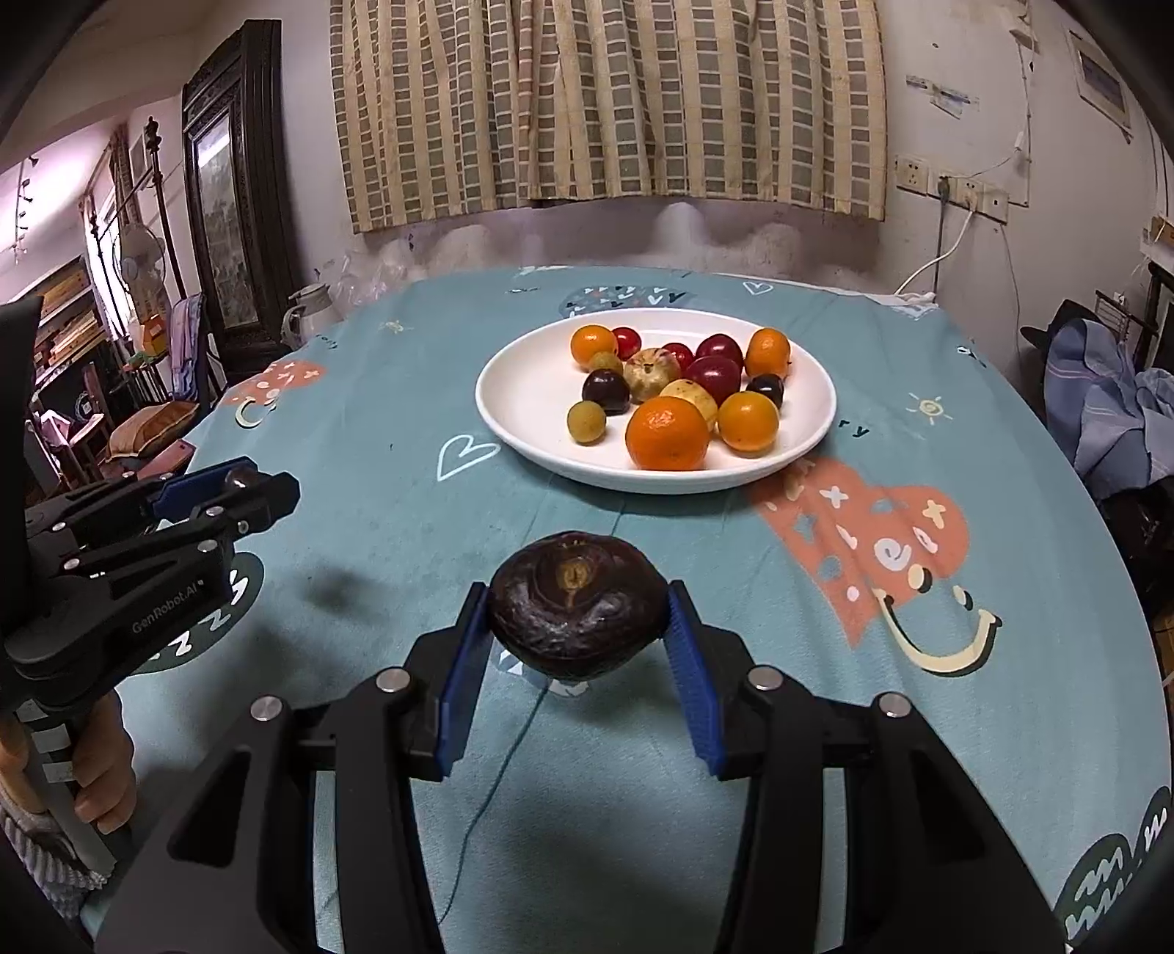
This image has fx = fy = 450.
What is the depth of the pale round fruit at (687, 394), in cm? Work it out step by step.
Actual size ≈ 3.4 cm
Endpoints: (670, 383), (717, 415)
Size in pixels = √((717 - 670)² + (415 - 383)²) = 57 px
Distance from the camera = focal length · actual size / size in pixels = 450 · 3.4 / 57 = 26.8 cm
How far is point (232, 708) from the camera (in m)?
0.152
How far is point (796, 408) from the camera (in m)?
0.291
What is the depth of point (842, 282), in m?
0.894
